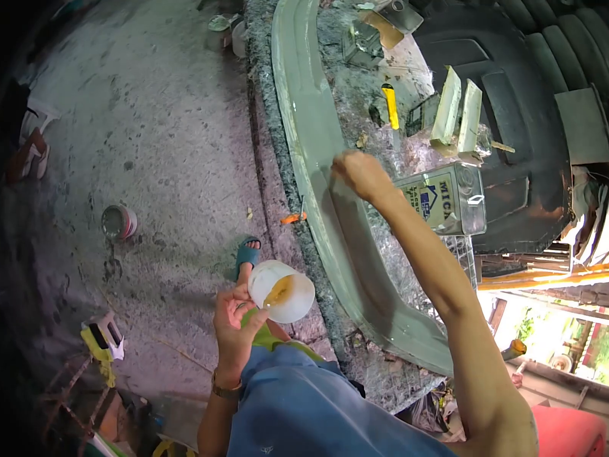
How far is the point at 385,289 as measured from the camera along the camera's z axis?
0.54m

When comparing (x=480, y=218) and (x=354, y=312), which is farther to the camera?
(x=354, y=312)

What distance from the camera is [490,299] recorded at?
6.461ft

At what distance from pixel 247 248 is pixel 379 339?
0.91 meters

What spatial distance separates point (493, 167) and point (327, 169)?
4.176 feet

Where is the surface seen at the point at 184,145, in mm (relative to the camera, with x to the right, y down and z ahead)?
(-725, -484, 1190)

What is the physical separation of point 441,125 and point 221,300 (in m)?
0.61

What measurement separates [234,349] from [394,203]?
1.103 ft

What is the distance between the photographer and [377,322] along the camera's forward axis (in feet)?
1.79

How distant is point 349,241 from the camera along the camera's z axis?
545mm

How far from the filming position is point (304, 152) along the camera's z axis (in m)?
0.53

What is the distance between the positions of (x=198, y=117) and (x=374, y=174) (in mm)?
1280

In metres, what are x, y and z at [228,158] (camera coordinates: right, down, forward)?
(-0.440, -0.399, 1.248)

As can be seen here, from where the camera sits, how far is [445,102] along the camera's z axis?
47.2 centimetres

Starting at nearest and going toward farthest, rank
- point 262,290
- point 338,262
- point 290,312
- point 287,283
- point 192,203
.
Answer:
point 262,290 → point 290,312 → point 287,283 → point 338,262 → point 192,203

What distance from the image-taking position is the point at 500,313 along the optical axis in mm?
1879

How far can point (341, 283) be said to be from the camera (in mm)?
547

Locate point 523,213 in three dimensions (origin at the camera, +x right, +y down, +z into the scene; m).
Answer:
(1.329, -0.104, 0.951)

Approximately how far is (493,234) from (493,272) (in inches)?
14.13

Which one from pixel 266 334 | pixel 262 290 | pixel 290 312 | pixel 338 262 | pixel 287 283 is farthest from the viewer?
pixel 266 334

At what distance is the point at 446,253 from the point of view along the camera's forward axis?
0.975 feet

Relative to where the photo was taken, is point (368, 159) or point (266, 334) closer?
point (368, 159)

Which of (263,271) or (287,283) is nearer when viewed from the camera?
(263,271)
